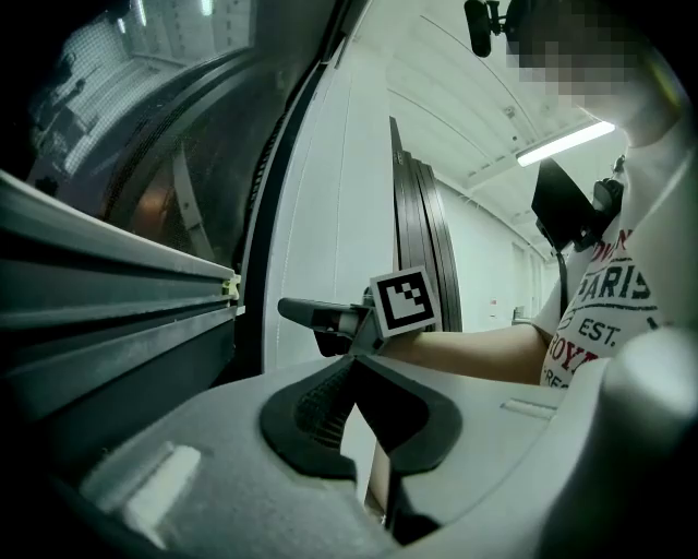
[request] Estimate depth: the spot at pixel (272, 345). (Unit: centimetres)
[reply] 25.7cm
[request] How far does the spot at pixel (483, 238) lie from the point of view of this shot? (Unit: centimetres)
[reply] 212.1cm
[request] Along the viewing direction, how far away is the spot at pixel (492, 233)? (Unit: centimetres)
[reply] 224.7cm
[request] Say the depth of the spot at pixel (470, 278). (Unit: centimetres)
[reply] 188.7cm
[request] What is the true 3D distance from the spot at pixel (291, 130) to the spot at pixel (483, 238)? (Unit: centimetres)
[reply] 291.3cm
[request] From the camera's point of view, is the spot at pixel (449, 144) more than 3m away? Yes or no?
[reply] no
